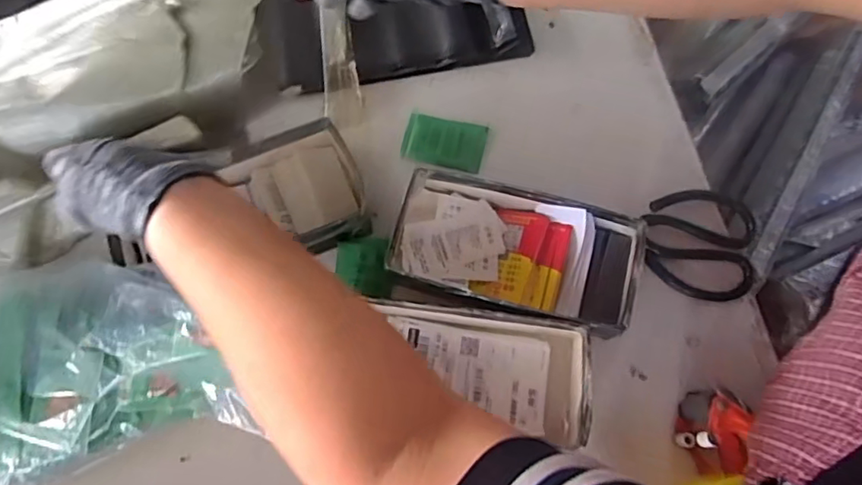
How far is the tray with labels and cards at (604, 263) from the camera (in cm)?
53.4
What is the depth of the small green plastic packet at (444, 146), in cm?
59.7
